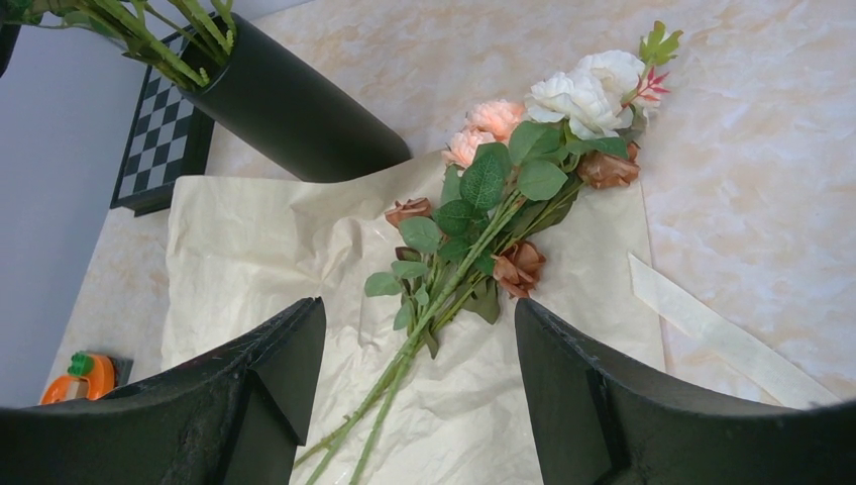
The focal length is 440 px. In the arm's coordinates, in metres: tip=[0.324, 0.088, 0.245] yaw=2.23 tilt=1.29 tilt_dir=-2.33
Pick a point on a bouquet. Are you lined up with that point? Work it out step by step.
Bouquet: at (551, 146)
Going straight down, the gripper lands at: (555, 372)
Gap right in the image ≈ 0.028 m
Gap up in the image ≈ 0.157 m
Image right, in the arm's axes = (cos(yaw), sin(yaw)) = (cos(2.23), sin(2.23)) = (-0.612, 0.790)
Image up, in the arm's axes = (-sin(yaw), cos(yaw)) = (-0.790, -0.612)
Move = gap right × image right + gap up × image up = 0.028 × (-0.612, 0.790) + 0.157 × (-0.790, -0.612) = (-0.141, -0.074) m
Target = tip + move = (0.324, 0.088) + (-0.141, -0.074) = (0.183, 0.014) m
Distance to move = √((-0.141)² + (-0.074)²) = 0.159 m
Lined up (within 0.02 m)? 0.159 ≥ 0.02, so no
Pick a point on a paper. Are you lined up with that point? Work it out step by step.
Paper: at (278, 241)
Going straight down, the gripper lands at: (555, 372)
Gap right in the image ≈ -0.255 m
Gap up in the image ≈ 0.135 m
Image right, in the arm's axes = (cos(yaw), sin(yaw)) = (cos(2.23), sin(2.23)) = (-0.612, 0.790)
Image up, in the arm's axes = (-sin(yaw), cos(yaw)) = (-0.790, -0.612)
Move = gap right × image right + gap up × image up = -0.255 × (-0.612, 0.790) + 0.135 × (-0.790, -0.612) = (0.049, -0.284) m
Target = tip + move = (0.324, 0.088) + (0.049, -0.284) = (0.373, -0.196) m
Distance to move = √(0.049² + (-0.284)²) = 0.288 m
Lined up (within 0.02 m)? 0.288 ≥ 0.02, so no
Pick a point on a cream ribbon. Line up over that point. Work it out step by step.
Cream ribbon: at (797, 391)
Going straight down, the gripper lands at: (555, 372)
Gap right in the image ≈ 0.148 m
Gap up in the image ≈ -0.020 m
Image right, in the arm's axes = (cos(yaw), sin(yaw)) = (cos(2.23), sin(2.23)) = (-0.612, 0.790)
Image up, in the arm's axes = (-sin(yaw), cos(yaw)) = (-0.790, -0.612)
Move = gap right × image right + gap up × image up = 0.148 × (-0.612, 0.790) + (-0.020) × (-0.790, -0.612) = (-0.075, 0.129) m
Target = tip + move = (0.324, 0.088) + (-0.075, 0.129) = (0.249, 0.217) m
Distance to move = √((-0.075)² + 0.129²) = 0.149 m
Lined up already (within 0.02 m)? 0.149 ≥ 0.02, so no
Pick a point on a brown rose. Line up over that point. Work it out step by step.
Brown rose: at (521, 262)
Going straight down, the gripper lands at: (555, 372)
Gap right in the image ≈ -0.013 m
Gap up in the image ≈ 0.084 m
Image right, in the arm's axes = (cos(yaw), sin(yaw)) = (cos(2.23), sin(2.23)) = (-0.612, 0.790)
Image up, in the arm's axes = (-sin(yaw), cos(yaw)) = (-0.790, -0.612)
Move = gap right × image right + gap up × image up = -0.013 × (-0.612, 0.790) + 0.084 × (-0.790, -0.612) = (-0.058, -0.062) m
Target = tip + move = (0.324, 0.088) + (-0.058, -0.062) = (0.266, 0.026) m
Distance to move = √((-0.058)² + (-0.062)²) = 0.085 m
Lined up already (within 0.02 m)? 0.085 ≥ 0.02, so no
